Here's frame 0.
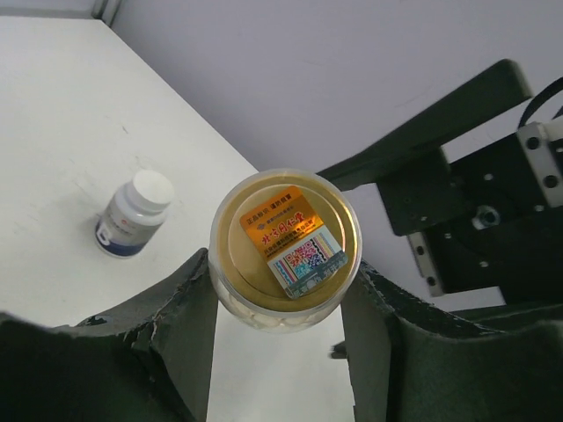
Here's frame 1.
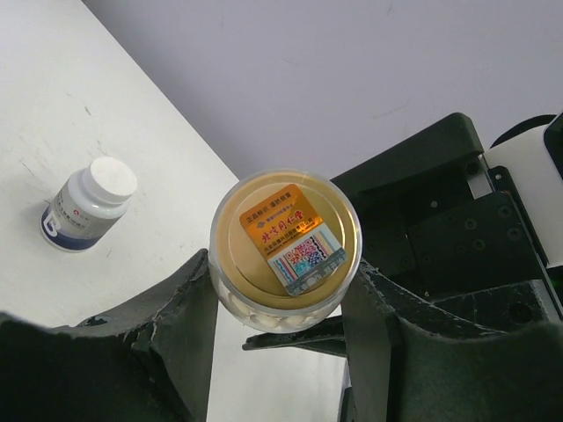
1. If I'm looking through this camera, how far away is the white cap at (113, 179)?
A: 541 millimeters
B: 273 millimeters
B
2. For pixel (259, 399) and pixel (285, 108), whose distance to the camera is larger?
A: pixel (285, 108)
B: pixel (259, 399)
A
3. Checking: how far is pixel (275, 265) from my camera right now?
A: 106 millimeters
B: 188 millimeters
A
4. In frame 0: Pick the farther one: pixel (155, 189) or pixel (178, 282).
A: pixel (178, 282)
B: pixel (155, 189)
B
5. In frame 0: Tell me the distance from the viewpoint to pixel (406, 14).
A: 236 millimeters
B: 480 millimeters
B
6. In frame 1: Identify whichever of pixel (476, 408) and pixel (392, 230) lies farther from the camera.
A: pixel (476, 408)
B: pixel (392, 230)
B
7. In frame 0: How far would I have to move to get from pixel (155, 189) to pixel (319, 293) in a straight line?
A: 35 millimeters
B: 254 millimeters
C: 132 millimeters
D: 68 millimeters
B
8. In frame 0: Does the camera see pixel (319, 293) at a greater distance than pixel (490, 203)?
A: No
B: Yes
A
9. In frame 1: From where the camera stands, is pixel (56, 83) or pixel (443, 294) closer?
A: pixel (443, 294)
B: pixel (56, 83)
A
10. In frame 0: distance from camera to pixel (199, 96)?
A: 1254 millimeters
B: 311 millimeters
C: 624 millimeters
C
